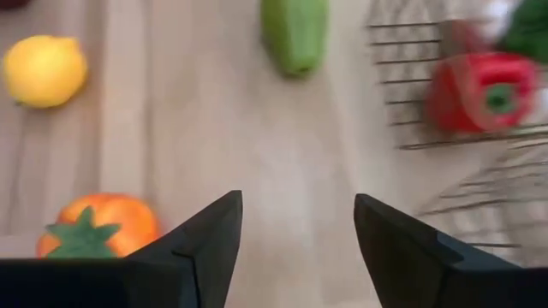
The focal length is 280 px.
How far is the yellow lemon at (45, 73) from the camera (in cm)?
24.5
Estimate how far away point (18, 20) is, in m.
0.293
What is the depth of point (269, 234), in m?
0.249
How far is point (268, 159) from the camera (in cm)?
27.0
